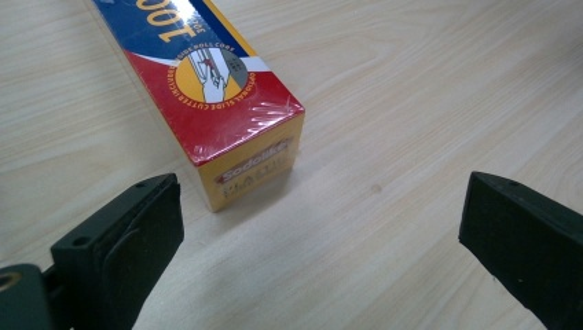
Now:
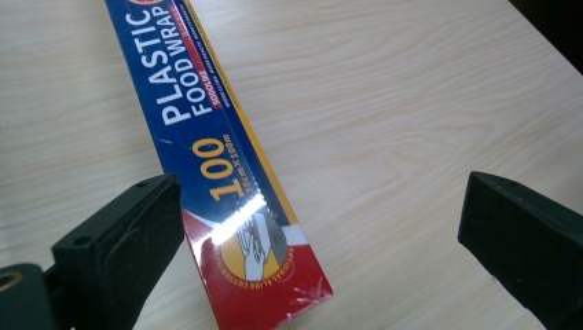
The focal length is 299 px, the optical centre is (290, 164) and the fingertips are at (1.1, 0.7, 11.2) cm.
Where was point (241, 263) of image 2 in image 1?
[199, 89]
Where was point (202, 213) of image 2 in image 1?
[152, 54]
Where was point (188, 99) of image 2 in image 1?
out of view
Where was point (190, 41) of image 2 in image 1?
out of view
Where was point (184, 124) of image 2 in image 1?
out of view
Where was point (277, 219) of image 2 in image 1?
[234, 51]
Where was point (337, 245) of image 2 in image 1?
[318, 118]
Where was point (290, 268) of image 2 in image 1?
[254, 89]
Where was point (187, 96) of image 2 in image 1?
out of view
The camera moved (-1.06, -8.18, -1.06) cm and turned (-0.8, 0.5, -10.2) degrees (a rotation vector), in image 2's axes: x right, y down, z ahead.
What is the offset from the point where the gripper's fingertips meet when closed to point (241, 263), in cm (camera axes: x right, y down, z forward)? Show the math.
In image 1: (199, 89)
Lens distortion: small
Without the rotation = (199, 89) rotated by (0.8, -0.5, 10.2) degrees = (211, 69)
Parallax in y = 69 - 263 = -194 px
Pixels from centre = 69 - 164 = -95 px
Depth = (focal length * move down - pixels from centre * move ahead) / parallax = (299 * (-8.18) - (-95) * (-1.06)) / (-194) = (-2445.82 - 100.7) / (-194) = -2546.52 / (-194) = 13.1 cm
Right of the camera = (x - centre x) * depth / focal length = (241 - 290) * 13.1 / 299 = -2.1 cm
Down from the camera = (y - centre y) * depth / focal length = (263 - 164) * 13.1 / 299 = 4.3 cm
Offset = (right, down, depth) - fingertips = (-2.1, 4.3, 13.1) - (1.1, 0.7, 11.2) = (-3.2, 3.6, 1.9) cm
Between the fingers? no
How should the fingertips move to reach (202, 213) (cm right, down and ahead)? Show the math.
In image 1: (152, 54)
Lens distortion: small
Without the rotation = (152, 54) rotated by (0.8, -0.5, 10.2) degrees = (170, 26)
Parallax in y = 26 - 213 = -187 px
Pixels from centre = 26 - 164 = -138 px
Depth = (focal length * move down - pixels from centre * move ahead) / parallax = (299 * (-8.18) - (-138) * (-1.06)) / (-187) = (-2445.82 - 146.28) / (-187) = -2592.1 / (-187) = 13.9 cm
Right of the camera = (x - centre x) * depth / focal length = (202 - 290) * 13.9 / 299 = -4.1 cm
Down from the camera = (y - centre y) * depth / focal length = (213 - 164) * 13.9 / 299 = 2.3 cm
Offset = (right, down, depth) - fingertips = (-4.1, 2.3, 13.9) - (1.1, 0.7, 11.2) = (-5.2, 1.6, 2.7) cm
Between the fingers? no
